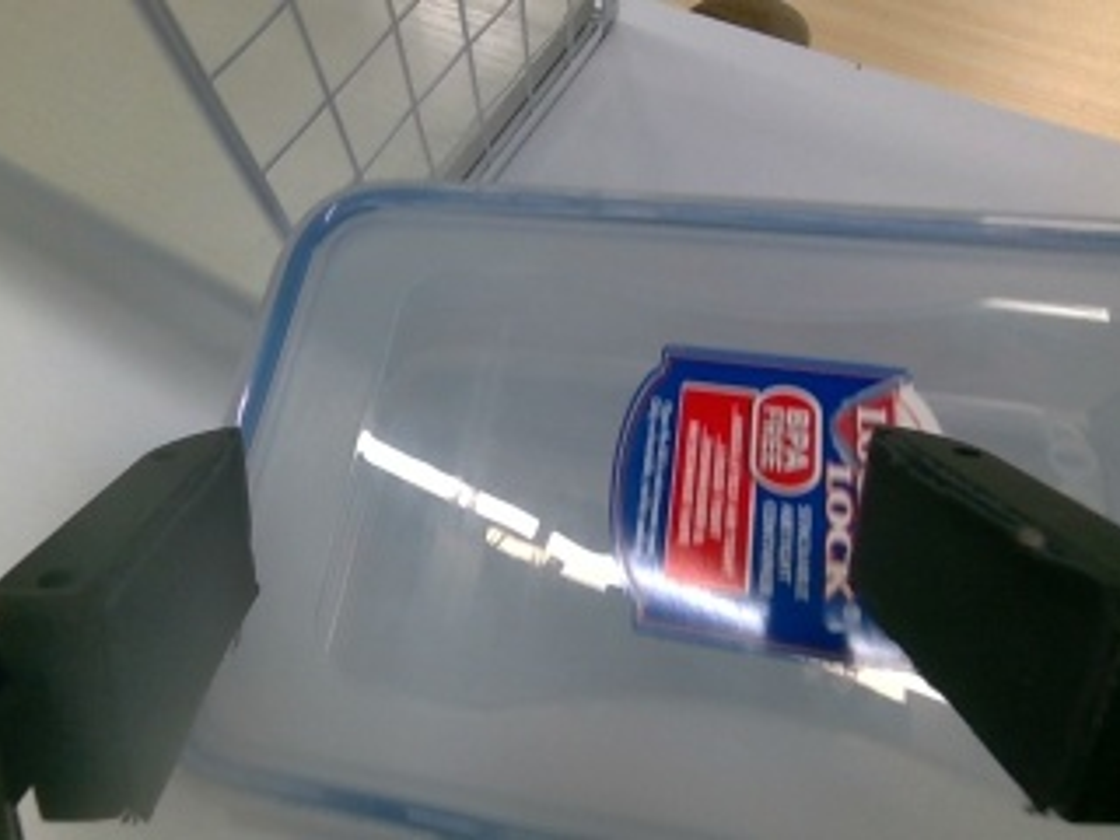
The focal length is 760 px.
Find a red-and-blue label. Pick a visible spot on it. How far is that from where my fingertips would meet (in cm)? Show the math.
Where the fingertips would meet: pixel (542, 463), depth ~ 11.2 cm
Red-and-blue label: pixel (747, 428), depth ~ 12.3 cm
Forward = object depth - fingertip depth = 12.3 - 11.2 = 1.1 cm
Right of the fingertips ~ 3.4 cm
Down from the fingertips ~ -0.5 cm
Total distance = sqrt(forward**2 + right**2 + down**2) = sqrt(1.1**2 + 3.4**2 + (-0.5)**2) = 3.6 cm
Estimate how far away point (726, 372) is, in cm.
12.7
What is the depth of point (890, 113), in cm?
24.0
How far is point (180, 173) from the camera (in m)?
0.246
